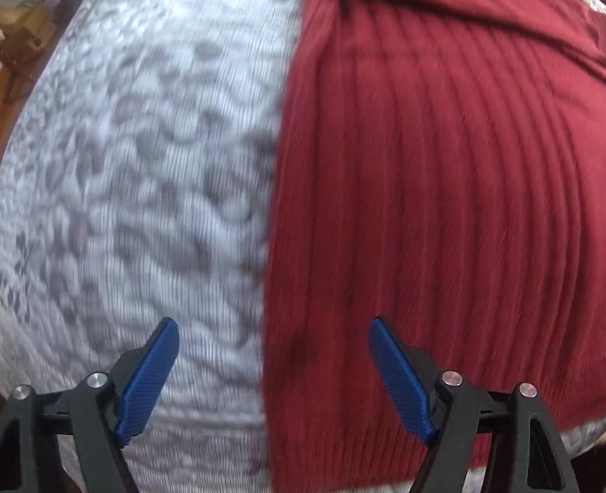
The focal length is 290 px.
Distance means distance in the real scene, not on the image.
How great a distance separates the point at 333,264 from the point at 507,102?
195 millimetres

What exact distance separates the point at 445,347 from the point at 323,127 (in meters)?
0.157

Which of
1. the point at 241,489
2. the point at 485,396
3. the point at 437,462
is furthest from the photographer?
the point at 241,489

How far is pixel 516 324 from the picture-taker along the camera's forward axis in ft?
0.528

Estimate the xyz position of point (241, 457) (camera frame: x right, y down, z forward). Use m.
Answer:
(-0.036, 0.137, 0.149)

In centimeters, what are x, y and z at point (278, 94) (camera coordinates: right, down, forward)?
(-1.3, -9.2, 15.9)

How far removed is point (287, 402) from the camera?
0.154 metres

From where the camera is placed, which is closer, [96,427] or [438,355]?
[96,427]

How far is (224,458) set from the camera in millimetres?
149

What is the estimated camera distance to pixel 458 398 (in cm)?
6.6

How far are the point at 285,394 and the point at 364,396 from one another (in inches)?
1.86

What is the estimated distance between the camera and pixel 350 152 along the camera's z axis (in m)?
0.163

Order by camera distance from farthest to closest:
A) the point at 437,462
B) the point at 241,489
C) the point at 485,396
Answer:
the point at 241,489 > the point at 485,396 > the point at 437,462

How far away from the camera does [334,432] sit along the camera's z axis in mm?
155

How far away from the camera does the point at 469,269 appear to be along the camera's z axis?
0.532 ft

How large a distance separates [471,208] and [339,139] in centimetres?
9.4

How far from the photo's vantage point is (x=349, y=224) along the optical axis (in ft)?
0.530

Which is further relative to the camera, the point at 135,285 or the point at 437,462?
the point at 135,285

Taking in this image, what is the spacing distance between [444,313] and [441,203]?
68 mm

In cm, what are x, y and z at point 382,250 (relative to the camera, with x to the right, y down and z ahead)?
(4.6, 0.3, 16.4)

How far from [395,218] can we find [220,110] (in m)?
0.124

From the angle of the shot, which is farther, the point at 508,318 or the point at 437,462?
the point at 508,318

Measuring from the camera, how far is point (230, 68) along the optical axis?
0.162m
